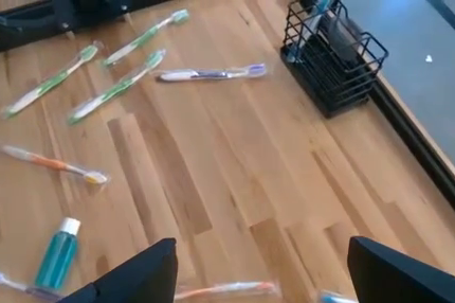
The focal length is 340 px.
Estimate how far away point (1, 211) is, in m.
0.483
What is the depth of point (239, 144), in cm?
52.6
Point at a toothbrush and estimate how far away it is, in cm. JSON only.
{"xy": [156, 57], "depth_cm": 59.4}
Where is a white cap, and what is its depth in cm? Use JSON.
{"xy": [71, 224], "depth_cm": 45.7}
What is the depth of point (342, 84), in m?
0.535
